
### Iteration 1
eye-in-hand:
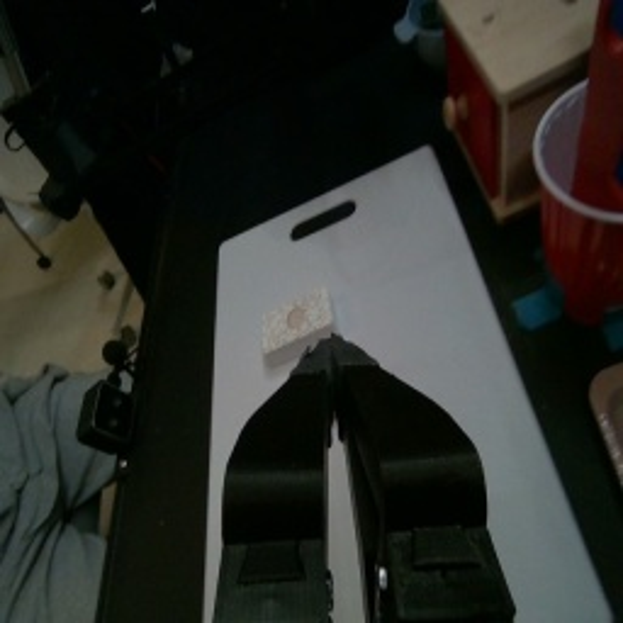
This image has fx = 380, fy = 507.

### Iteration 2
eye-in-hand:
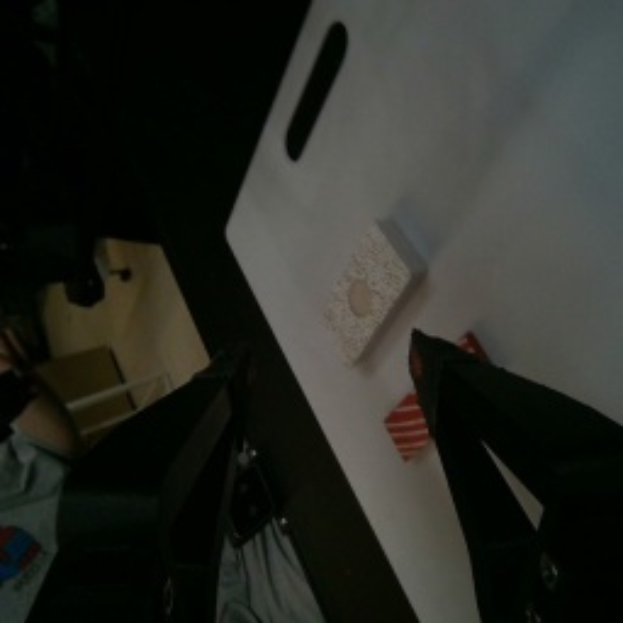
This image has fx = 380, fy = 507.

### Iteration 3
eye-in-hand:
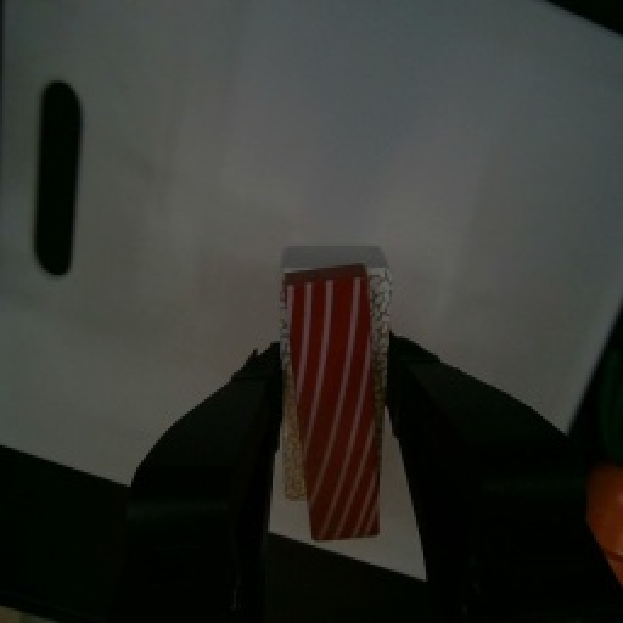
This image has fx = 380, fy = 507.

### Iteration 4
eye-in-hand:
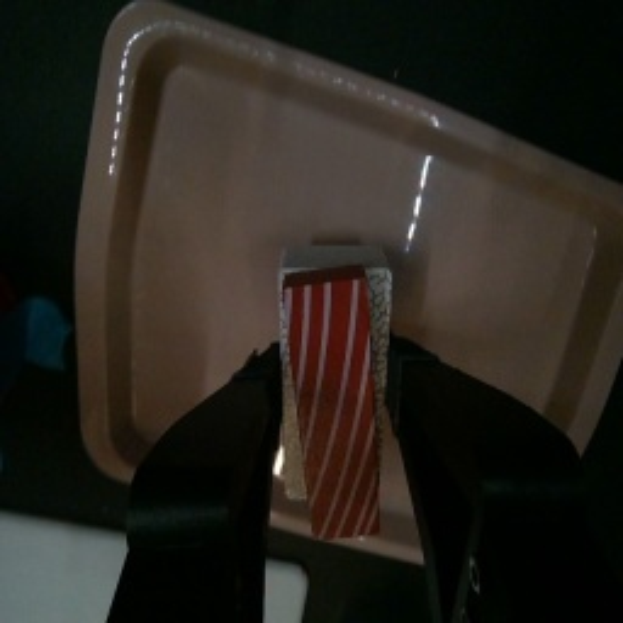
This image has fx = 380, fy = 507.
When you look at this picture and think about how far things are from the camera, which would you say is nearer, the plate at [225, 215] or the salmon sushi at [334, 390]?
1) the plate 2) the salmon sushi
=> 2
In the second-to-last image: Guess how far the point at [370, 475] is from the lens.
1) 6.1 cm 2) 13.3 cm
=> 2
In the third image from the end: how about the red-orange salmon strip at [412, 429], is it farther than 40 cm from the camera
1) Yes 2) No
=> 2
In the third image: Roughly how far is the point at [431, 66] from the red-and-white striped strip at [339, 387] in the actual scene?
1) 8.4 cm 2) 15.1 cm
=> 2
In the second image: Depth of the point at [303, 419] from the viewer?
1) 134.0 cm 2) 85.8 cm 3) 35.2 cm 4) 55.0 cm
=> 3
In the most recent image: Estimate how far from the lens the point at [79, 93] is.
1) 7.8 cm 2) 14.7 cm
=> 2
